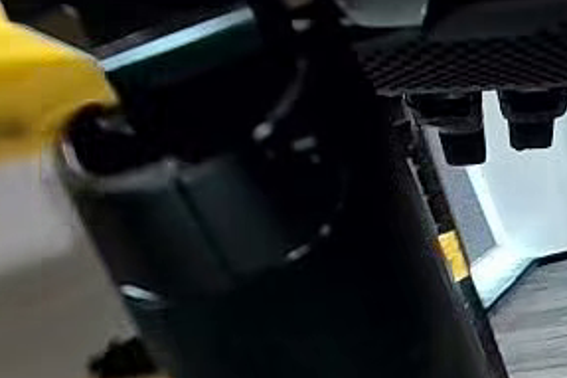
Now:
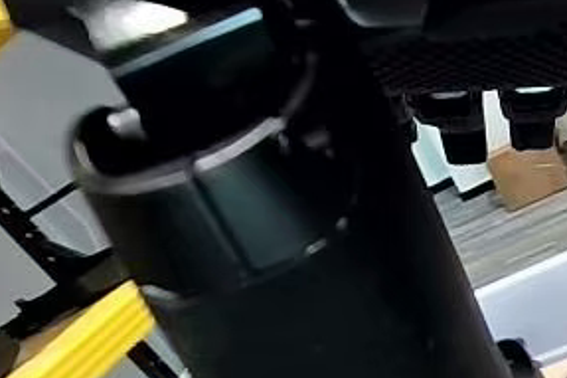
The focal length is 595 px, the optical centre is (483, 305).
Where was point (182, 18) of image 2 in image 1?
moved
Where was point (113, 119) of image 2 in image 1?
on the gripper
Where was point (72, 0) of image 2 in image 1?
on the gripper
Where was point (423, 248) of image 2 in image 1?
on the gripper
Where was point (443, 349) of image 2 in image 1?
on the gripper
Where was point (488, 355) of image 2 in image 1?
on the gripper
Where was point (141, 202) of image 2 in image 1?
on the gripper
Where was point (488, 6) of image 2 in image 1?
on the gripper
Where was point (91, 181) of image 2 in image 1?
on the gripper
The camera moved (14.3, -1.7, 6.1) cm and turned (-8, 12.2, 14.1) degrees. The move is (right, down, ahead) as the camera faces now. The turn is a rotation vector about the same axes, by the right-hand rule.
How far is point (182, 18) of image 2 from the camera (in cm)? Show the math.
Match in image 1: it moved, so can't triangulate
Depth by eye ~ 4.9 cm
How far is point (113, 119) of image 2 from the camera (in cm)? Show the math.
Match in image 1: it moves with the camera, so can't triangulate
Depth by eye ~ 5.2 cm
